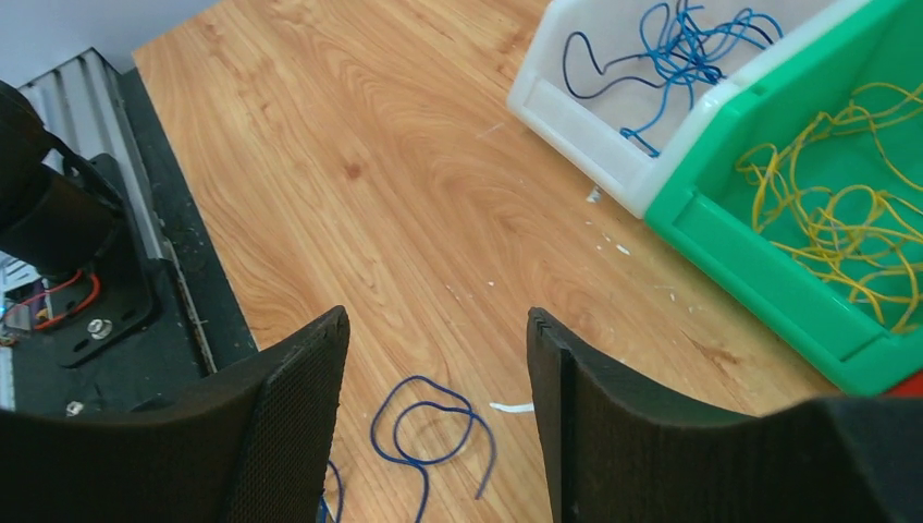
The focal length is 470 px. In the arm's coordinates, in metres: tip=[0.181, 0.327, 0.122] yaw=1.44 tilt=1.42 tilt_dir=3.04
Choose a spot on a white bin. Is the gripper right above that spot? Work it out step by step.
White bin: at (578, 124)
Where the gripper would land: (488, 408)
Gap right in the picture ≈ 0.063 m
Gap up in the picture ≈ 0.148 m
Picture right, in the arm's axes = (cos(yaw), sin(yaw)) = (cos(1.44), sin(1.44)) = (0.130, 0.991)
Picture up, in the arm's axes = (-sin(yaw), cos(yaw)) = (-0.991, 0.130)
Move = gap right × picture right + gap up × picture up = 0.063 × (0.130, 0.991) + 0.148 × (-0.991, 0.130) = (-0.138, 0.082) m
Goal = tip + move = (0.181, 0.327) + (-0.138, 0.082) = (0.043, 0.409) m
Distance to move = √((-0.138)² + 0.082²) = 0.161 m
Lined up (within 0.02 m)? 0.161 ≥ 0.02, so no
